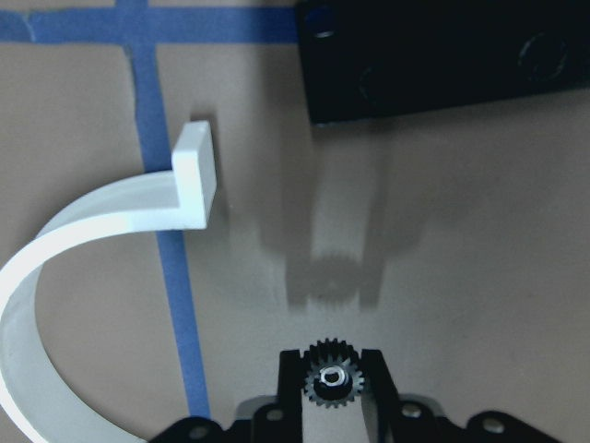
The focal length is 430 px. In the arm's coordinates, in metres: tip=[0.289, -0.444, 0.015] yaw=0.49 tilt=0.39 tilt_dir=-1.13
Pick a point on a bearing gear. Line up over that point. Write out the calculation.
Bearing gear: at (330, 380)
Going straight down, the gripper lands at: (330, 376)
Offset right in the picture ≈ -0.001 m
Offset up in the picture ≈ 0.003 m
Picture right, in the arm's axes = (cos(yaw), sin(yaw)) = (cos(0.49), sin(0.49)) = (0.882, 0.471)
Picture up, in the arm's axes = (-sin(yaw), cos(yaw)) = (-0.471, 0.882)
Move = offset right × picture right + offset up × picture up = -0.001 × (0.882, 0.471) + 0.003 × (-0.471, 0.882) = (-0.002, 0.002) m
New position = tip + move = (0.289, -0.444) + (-0.002, 0.002) = (0.287, -0.442) m
Length of the move = √((-0.002)² + 0.002²) = 0.003 m
Lined up before the move (within 0.02 m)? 0.003 < 0.02, so yes
